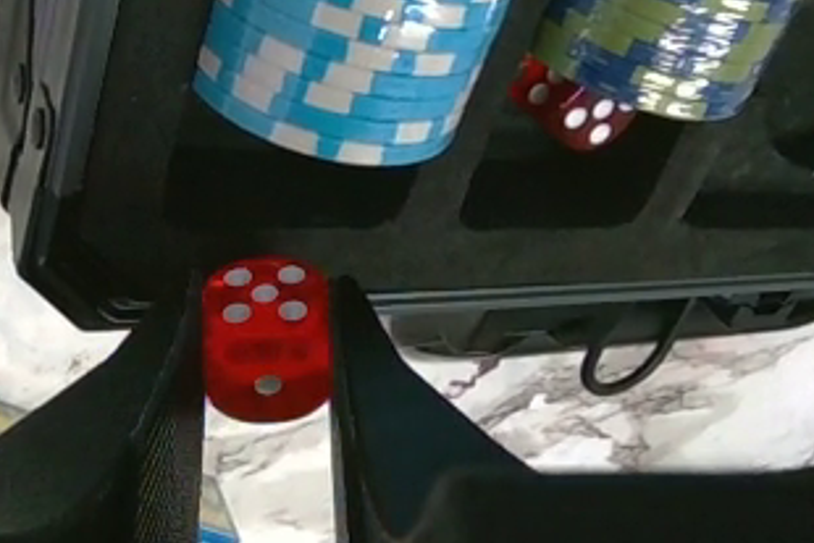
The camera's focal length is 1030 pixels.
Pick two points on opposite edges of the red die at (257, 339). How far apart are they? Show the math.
True span ≈ 1.4 cm
Edges: (203, 339), (329, 339)
Span in pixels = 329 - 203 = 126 px
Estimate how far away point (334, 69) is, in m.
0.12
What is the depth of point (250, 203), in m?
0.16
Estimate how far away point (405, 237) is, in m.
0.17
